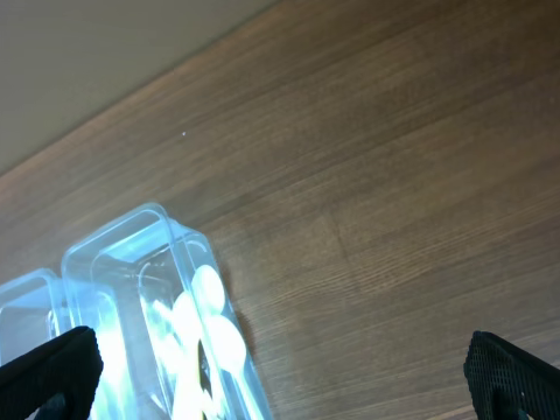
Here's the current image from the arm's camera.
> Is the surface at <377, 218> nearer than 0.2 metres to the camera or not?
No
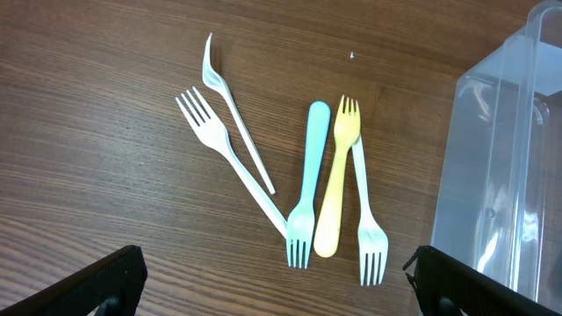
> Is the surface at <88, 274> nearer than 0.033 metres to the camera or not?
No
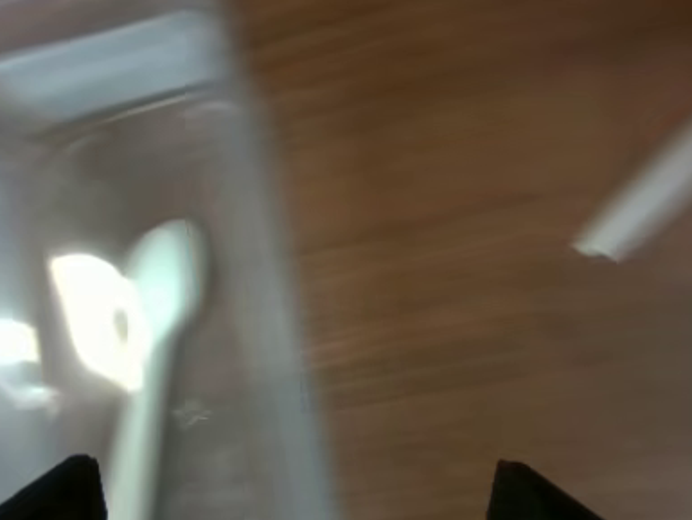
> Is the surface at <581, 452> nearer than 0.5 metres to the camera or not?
Yes
